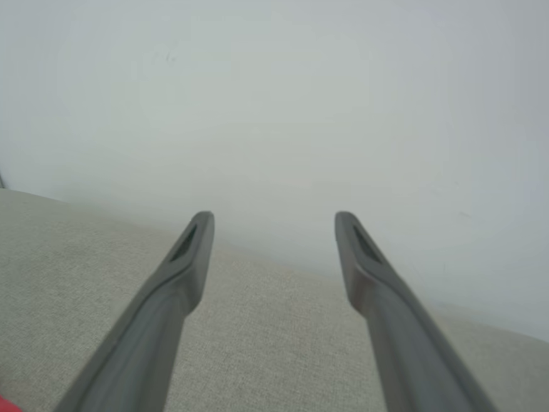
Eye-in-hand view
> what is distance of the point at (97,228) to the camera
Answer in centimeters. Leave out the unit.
48.4
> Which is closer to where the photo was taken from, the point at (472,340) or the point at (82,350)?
point at (82,350)
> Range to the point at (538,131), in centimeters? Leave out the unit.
42.2
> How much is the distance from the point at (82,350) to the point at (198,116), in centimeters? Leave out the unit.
43.7
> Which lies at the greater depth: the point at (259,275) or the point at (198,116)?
point at (198,116)
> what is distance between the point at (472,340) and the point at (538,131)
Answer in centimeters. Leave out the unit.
30.4
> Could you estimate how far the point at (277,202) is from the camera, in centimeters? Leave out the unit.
60.1
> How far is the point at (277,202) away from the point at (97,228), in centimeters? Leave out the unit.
31.6
